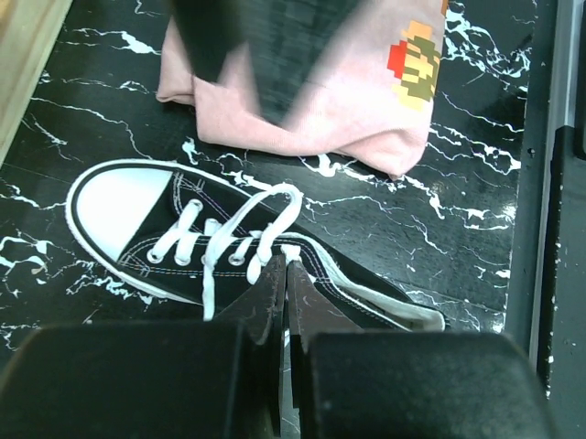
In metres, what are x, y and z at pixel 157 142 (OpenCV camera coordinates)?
(-0.107, -0.063, 0.276)

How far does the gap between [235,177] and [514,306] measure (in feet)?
0.846

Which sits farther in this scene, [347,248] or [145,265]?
[347,248]

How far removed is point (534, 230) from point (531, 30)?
0.215m

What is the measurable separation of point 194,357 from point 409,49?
0.345 metres

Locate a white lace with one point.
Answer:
(289, 212)

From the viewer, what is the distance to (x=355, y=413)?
1.16 inches

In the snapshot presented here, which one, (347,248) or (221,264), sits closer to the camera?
(221,264)

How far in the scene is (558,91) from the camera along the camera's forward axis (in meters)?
0.366

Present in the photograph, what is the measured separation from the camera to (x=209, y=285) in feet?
0.716

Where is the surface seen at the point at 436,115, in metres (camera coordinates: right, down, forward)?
(0.130, -0.099, 0.326)

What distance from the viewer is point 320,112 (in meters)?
0.278

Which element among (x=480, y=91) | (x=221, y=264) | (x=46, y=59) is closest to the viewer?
(x=221, y=264)

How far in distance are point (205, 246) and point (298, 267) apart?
0.328 ft

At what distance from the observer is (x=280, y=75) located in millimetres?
91

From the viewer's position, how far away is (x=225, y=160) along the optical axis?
28.3cm

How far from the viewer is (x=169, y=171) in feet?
0.791

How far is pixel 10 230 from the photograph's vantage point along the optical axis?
0.245 meters
